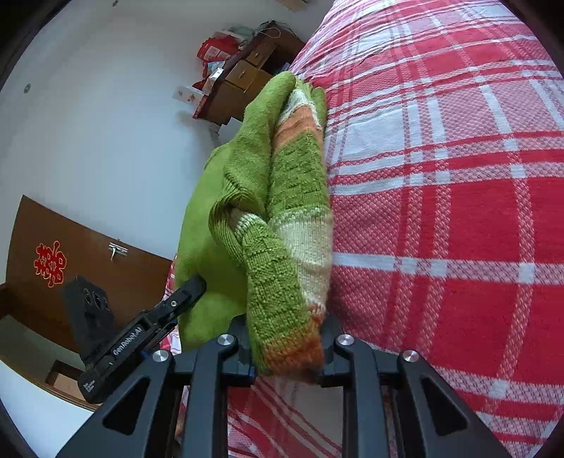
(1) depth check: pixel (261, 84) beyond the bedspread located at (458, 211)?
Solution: Yes
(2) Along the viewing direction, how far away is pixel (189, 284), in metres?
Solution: About 0.141 m from the camera.
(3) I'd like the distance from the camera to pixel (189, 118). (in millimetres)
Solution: Maybe 1441 mm.
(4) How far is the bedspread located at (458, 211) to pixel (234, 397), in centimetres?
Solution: Close to 21.0 cm.
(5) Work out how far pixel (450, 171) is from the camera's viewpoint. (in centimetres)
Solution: The depth is 6.8 cm.
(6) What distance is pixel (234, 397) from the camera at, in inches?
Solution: 6.1 in or so.
